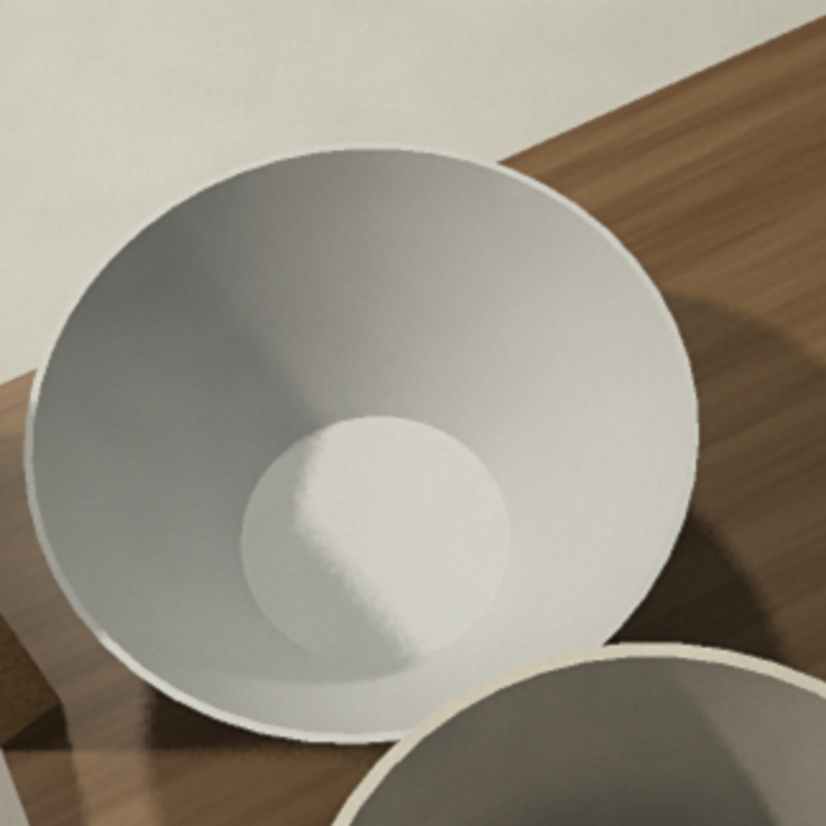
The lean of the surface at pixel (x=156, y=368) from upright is 28°.
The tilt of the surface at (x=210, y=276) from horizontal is 62°.
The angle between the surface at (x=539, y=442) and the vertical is 30°.
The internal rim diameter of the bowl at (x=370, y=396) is 11.2 centimetres.
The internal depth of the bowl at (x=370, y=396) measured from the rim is 5.4 centimetres.
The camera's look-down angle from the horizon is 62°.
